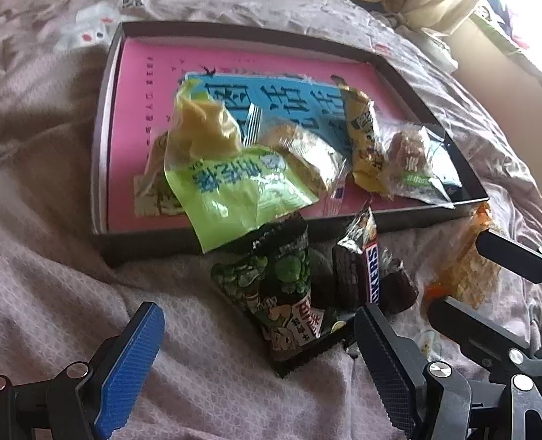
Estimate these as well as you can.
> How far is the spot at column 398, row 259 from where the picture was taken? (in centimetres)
19.9
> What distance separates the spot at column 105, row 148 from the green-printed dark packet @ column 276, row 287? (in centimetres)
13.0
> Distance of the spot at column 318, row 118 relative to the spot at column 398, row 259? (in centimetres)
13.5
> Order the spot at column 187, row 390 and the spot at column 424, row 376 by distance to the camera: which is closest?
spot at column 424, row 376
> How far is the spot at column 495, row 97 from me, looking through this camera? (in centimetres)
129.5
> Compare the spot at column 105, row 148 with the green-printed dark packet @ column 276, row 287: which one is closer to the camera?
green-printed dark packet @ column 276, row 287
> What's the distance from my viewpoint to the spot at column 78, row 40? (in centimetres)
21.8
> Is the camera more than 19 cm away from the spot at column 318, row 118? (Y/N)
Y.
